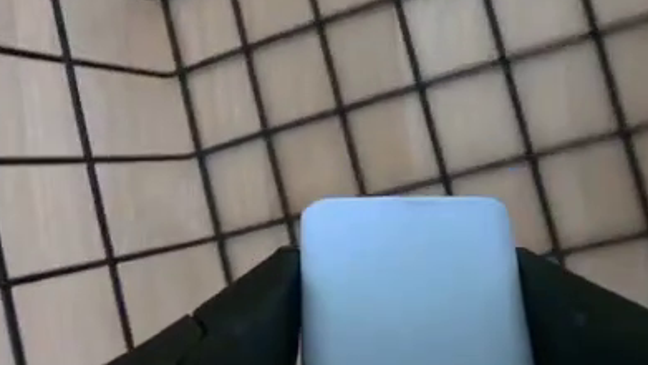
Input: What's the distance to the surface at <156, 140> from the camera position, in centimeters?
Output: 18.9 cm
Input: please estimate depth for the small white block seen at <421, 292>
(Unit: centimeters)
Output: 9.0 cm
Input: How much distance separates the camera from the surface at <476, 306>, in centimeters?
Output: 8.8 cm
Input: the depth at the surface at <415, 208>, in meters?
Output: 0.096 m
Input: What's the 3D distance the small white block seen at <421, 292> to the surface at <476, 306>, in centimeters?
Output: 0.9 cm
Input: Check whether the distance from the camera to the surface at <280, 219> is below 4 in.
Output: no
